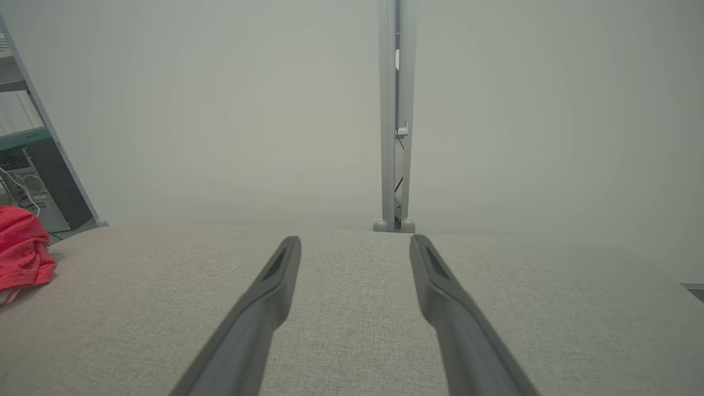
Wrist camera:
The camera's distance to pixel 298,109 comes out to 66.2 centimeters.
The camera's distance to pixel 354,232 comes out to 46.7 centimeters.
The camera's distance to pixel 175,137 comes out to 74.0 centimeters.
The camera's distance to pixel 347,194 comes out to 74.7 centimeters.
The camera's distance to pixel 272,88 comes out to 64.9 centimeters.
The camera's distance to pixel 430,33 comes out to 55.7 centimeters.
Going straight from pixel 298,109 to pixel 430,33 covers 33.4 centimeters.
In the real scene, pixel 354,232 and pixel 175,137 are separated by 61.6 centimeters, point to point.
